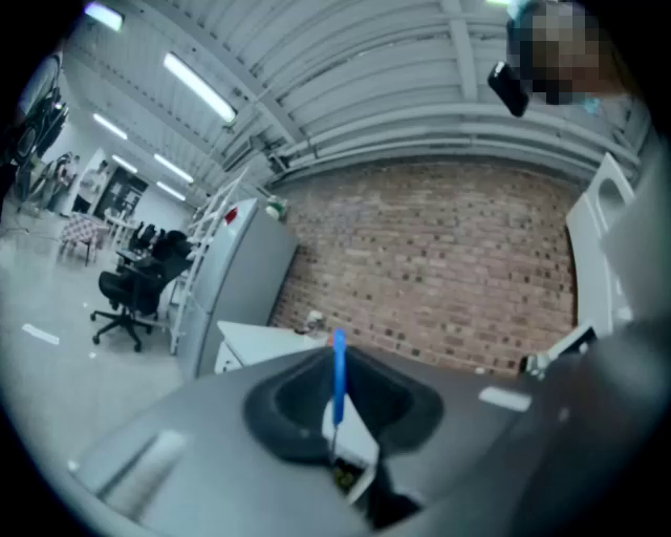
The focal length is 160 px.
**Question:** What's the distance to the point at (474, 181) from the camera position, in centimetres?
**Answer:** 87.5 centimetres

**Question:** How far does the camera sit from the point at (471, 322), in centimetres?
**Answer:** 66.1 centimetres

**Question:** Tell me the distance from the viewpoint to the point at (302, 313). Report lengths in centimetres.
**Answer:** 119.5 centimetres

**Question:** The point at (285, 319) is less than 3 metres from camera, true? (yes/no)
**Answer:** Yes

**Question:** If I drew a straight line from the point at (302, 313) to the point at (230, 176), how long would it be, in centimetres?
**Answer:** 322.4 centimetres

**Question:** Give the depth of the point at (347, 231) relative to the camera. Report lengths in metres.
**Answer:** 1.267 metres

